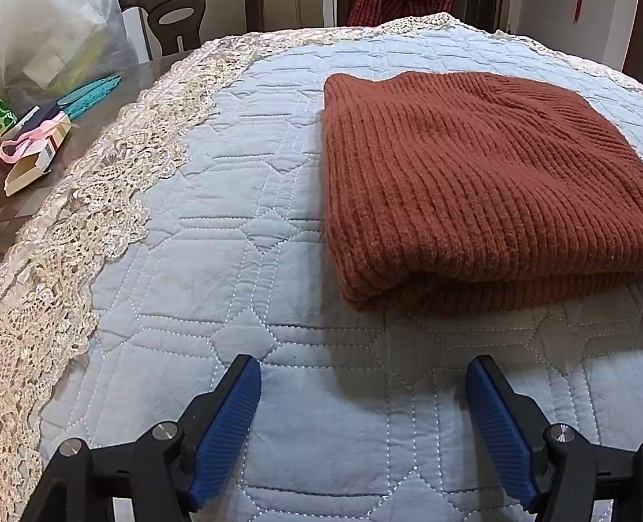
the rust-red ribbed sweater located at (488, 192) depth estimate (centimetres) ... 11.0
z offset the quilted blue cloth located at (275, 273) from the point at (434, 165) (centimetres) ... 3.1
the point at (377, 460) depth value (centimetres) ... 9.8
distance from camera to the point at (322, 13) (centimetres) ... 91.0
